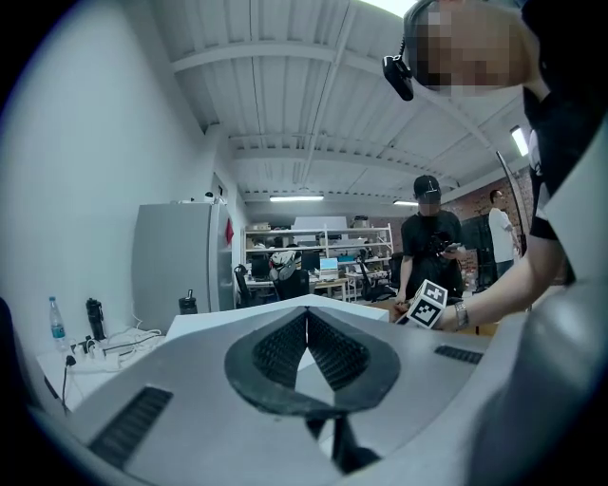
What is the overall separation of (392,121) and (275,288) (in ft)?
9.05

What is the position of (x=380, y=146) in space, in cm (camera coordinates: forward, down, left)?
(201.5, -153.2, -127.6)

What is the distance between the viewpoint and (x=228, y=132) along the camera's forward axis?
1.63 meters

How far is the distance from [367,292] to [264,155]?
112.45 inches

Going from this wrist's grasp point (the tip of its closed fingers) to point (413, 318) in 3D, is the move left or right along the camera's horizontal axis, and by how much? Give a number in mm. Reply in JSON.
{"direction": "right", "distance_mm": 235}

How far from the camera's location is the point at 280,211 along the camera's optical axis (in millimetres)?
3779

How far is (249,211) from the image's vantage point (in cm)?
369.5

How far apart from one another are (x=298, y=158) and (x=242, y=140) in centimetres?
91.0

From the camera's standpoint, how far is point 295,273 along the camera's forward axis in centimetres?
153.9

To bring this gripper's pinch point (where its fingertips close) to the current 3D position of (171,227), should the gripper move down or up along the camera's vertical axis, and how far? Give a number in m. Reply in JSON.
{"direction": "up", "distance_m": 0.109}

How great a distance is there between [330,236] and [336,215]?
2.129ft

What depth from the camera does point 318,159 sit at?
214.3 centimetres

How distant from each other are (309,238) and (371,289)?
2035 mm

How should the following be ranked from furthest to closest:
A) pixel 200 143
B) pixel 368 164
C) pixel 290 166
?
pixel 290 166 → pixel 368 164 → pixel 200 143

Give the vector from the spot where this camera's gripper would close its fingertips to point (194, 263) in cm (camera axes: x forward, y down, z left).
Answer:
(53.6, 8.5, 59.4)

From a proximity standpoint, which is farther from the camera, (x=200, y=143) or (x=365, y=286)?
(x=365, y=286)

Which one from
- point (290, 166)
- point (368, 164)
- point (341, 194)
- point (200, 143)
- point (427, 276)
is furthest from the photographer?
point (341, 194)

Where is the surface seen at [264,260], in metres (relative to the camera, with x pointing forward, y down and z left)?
(3.062, 0.511, 0.880)

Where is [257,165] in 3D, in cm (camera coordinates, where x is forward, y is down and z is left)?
(247.0, -135.6, 88.0)

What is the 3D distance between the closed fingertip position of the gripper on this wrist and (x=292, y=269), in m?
1.43

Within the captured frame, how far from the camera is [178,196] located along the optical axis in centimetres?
105.8

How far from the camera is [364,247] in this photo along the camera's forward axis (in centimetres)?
386.8

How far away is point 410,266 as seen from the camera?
3.083ft

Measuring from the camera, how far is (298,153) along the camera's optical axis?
2.11 metres

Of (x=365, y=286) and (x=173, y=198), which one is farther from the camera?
(x=365, y=286)

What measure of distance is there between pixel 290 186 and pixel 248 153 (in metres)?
1.46

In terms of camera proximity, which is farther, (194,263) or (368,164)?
(368,164)
